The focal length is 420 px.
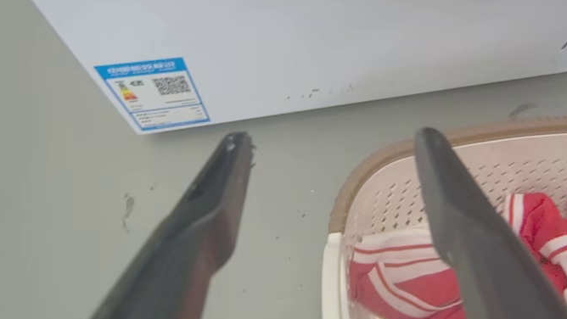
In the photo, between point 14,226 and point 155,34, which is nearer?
point 155,34

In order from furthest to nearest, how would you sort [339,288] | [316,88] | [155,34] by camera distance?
[316,88], [155,34], [339,288]

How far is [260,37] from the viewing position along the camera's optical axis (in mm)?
339

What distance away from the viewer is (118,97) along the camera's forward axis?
1.293 feet

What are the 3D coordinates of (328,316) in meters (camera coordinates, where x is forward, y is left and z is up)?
(0.240, -0.026, -0.087)

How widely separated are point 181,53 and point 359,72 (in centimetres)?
16.6

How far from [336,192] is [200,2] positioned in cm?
23.6

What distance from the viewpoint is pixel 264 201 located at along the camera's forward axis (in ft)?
1.466

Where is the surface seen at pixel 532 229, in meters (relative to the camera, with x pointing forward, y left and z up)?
(0.340, -0.215, -0.062)

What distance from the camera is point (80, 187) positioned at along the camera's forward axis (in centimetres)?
47.8

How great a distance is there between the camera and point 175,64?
1.177 ft

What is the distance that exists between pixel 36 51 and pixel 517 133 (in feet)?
1.887

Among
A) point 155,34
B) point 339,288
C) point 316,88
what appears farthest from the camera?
point 316,88

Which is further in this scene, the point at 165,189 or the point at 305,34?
the point at 165,189

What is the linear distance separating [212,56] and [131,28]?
0.216 ft

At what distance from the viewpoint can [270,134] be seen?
47.8 cm

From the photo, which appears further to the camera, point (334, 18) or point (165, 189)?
point (165, 189)

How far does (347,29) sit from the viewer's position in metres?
0.339

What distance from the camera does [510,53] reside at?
399mm

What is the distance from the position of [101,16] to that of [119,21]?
12 mm

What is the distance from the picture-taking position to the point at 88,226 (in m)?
0.458

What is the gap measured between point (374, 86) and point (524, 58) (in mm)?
168

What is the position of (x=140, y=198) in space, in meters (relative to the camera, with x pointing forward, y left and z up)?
(0.464, 0.147, -0.040)
